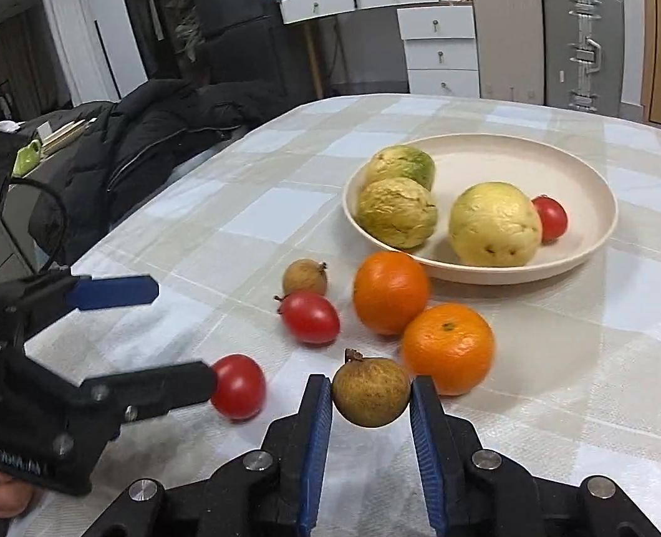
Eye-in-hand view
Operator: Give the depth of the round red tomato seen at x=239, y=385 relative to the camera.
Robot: ~0.16m
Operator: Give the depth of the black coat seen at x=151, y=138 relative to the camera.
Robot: ~0.68m
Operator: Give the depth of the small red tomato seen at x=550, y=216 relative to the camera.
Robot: ~0.21m
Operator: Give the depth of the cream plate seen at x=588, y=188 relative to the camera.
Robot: ~0.24m
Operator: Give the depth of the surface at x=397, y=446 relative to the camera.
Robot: ~0.15m
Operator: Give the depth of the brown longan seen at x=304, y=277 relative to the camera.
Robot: ~0.21m
